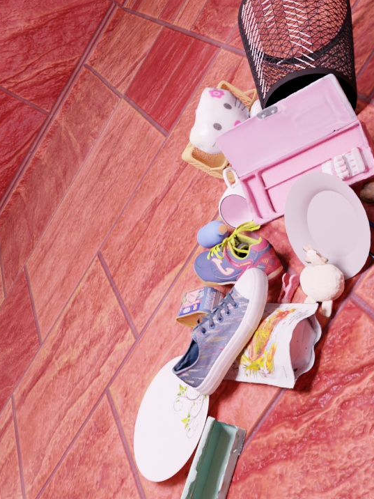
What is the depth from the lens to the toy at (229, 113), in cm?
123.7
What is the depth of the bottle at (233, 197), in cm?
129.2
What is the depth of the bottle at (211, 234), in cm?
126.9
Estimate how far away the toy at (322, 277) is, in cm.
98.5
